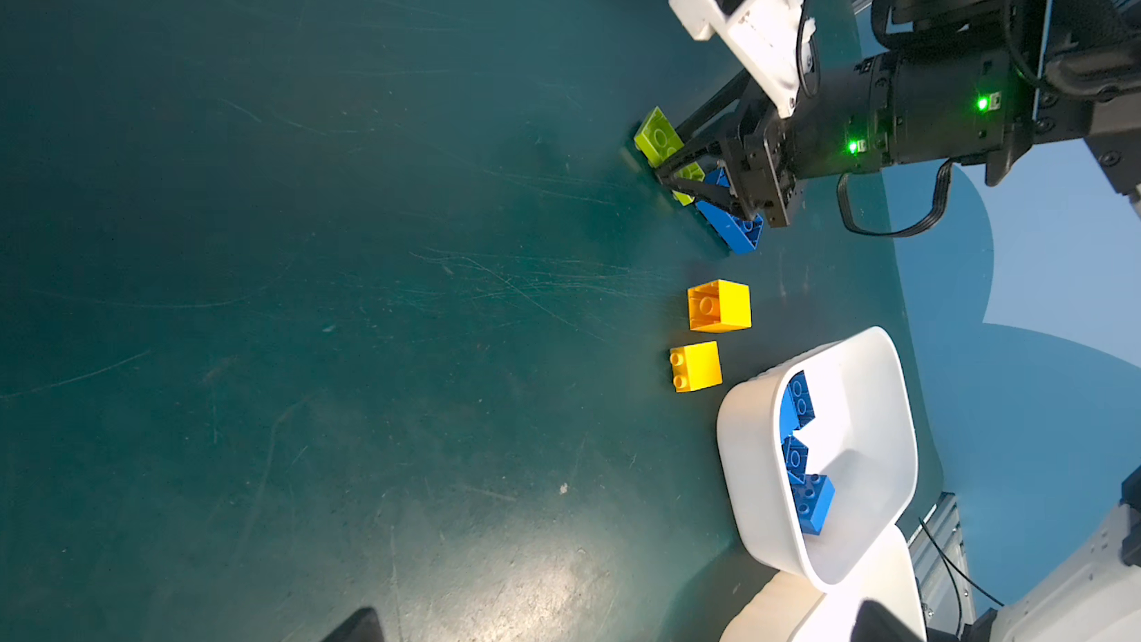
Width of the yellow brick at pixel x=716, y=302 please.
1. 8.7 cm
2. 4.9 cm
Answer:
2. 4.9 cm
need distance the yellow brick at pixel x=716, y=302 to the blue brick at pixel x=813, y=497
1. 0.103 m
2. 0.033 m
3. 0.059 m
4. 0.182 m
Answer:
4. 0.182 m
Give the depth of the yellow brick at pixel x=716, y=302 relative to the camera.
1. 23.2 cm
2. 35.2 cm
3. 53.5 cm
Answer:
2. 35.2 cm
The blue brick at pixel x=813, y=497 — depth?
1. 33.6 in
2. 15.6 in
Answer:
2. 15.6 in
